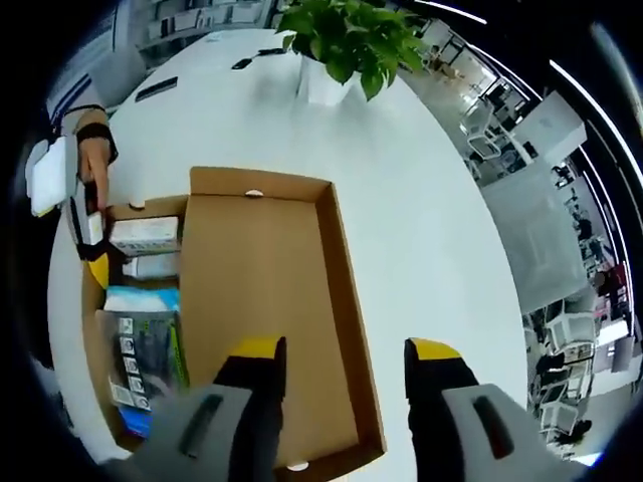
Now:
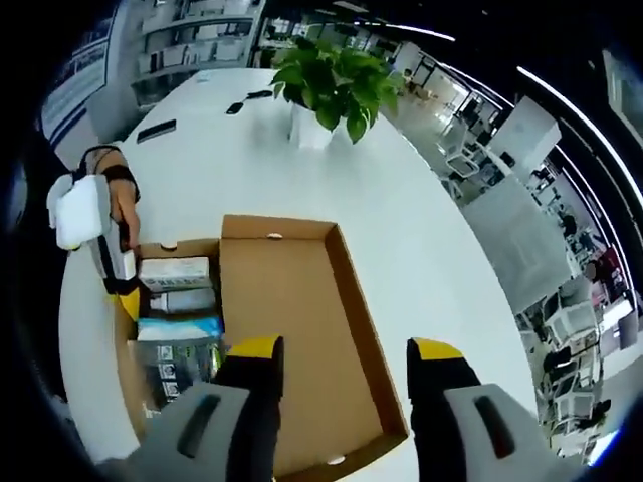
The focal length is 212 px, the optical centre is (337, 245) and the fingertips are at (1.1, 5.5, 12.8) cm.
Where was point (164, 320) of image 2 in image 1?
[133, 288]
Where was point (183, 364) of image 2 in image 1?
[141, 339]
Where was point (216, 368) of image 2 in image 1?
[175, 347]
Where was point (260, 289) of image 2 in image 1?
[227, 257]
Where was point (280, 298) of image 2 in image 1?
[251, 269]
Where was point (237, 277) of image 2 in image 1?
[202, 241]
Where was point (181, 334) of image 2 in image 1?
[143, 306]
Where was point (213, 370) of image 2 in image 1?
[171, 348]
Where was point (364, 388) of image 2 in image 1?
[342, 386]
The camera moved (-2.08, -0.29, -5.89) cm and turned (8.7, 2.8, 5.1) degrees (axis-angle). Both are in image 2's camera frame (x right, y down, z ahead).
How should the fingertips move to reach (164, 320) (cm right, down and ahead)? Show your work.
Same point in image 1: (133, 288)
Lens distortion: too large to triangulate
Depth ≈ 18.7 cm
Right of the camera ≈ -22.0 cm
Down from the camera ≈ 9.5 cm
Offset = (right, down, depth) - fingertips = (-22.0, 9.5, 18.7) - (1.1, 5.5, 12.8) = (-23.1, 4.0, 5.9) cm
Is that point where the fingertips would close? no
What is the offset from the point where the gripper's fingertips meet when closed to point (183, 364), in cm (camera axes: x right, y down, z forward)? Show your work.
Same point in image 1: (141, 339)
Lens distortion: too large to triangulate
Depth ≈ 16.0 cm
Right of the camera ≈ -17.2 cm
Down from the camera ≈ 13.2 cm
Offset = (right, down, depth) - fingertips = (-17.2, 13.2, 16.0) - (1.1, 5.5, 12.8) = (-18.3, 7.7, 3.2) cm
Is that point where the fingertips would close? no
